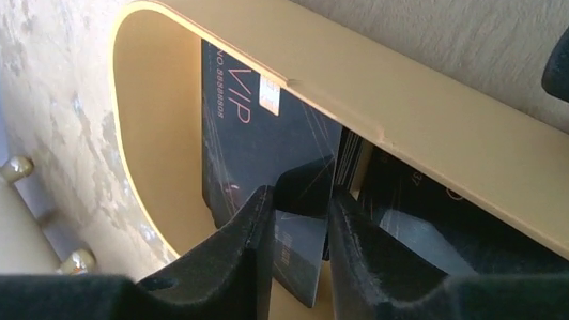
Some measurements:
Looking down from my wrist, is the tan tray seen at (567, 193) off to my left? Yes or no?
no

How far is the tan tray from where the picture was taken?
0.080 meters

